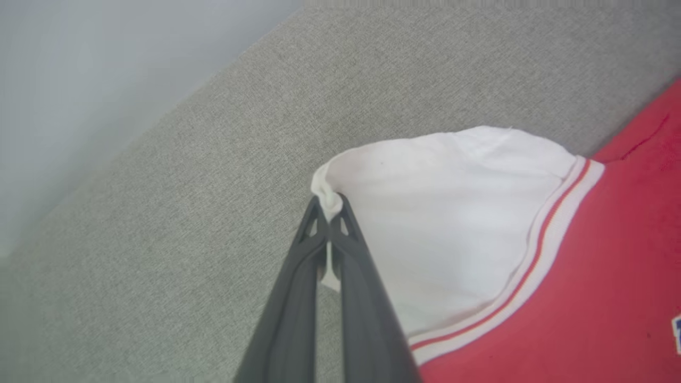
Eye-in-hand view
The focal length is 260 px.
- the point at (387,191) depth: 0.160 meters
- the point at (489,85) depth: 0.176 meters
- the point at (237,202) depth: 0.184 meters
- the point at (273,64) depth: 0.214 meters
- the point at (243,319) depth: 0.164 meters
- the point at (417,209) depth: 0.158 meters
